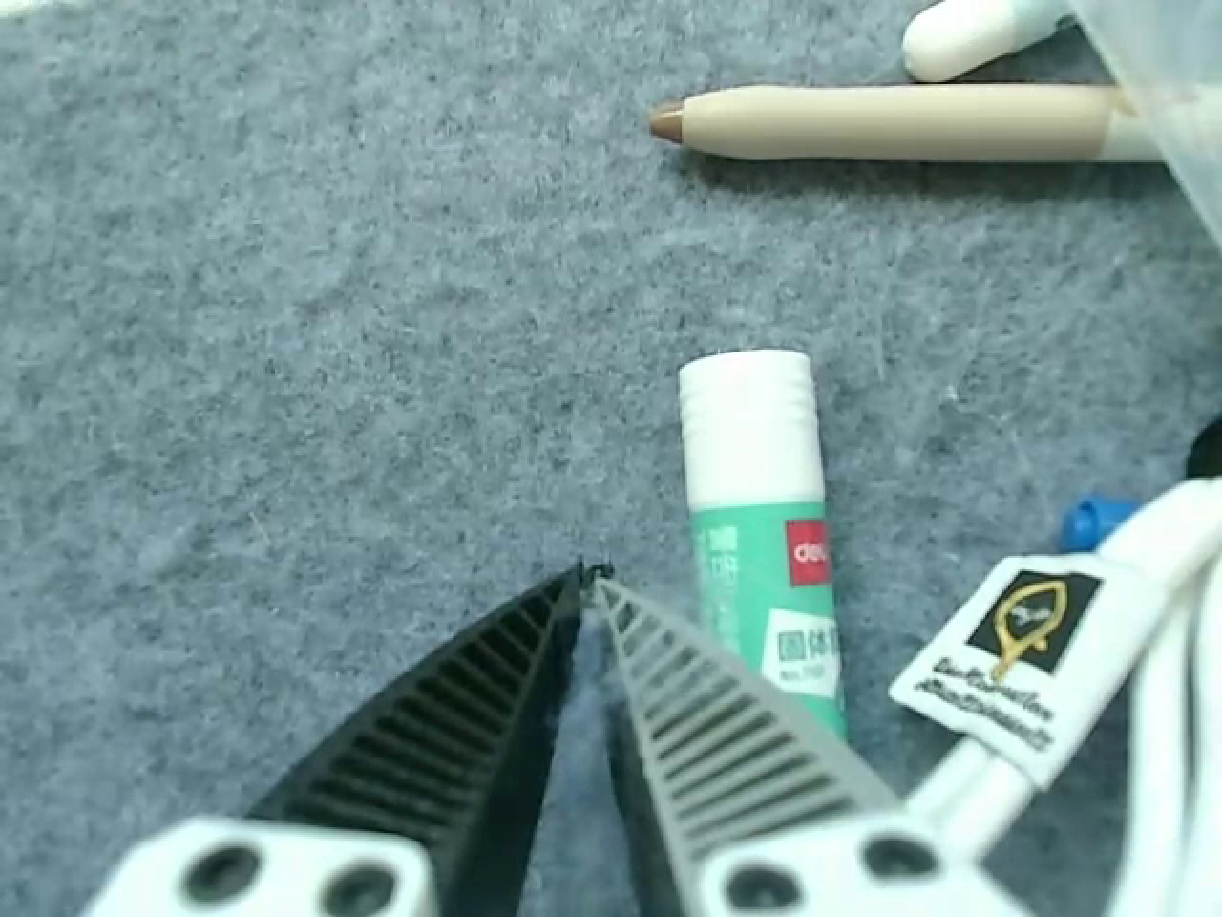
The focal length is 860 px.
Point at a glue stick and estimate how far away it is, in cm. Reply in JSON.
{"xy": [755, 518], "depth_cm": 11.7}
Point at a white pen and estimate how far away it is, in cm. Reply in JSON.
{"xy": [974, 35], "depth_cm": 13.0}
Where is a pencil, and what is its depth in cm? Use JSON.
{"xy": [898, 125], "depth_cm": 13.0}
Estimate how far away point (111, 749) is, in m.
0.148
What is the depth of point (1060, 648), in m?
0.103
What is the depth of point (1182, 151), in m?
0.124
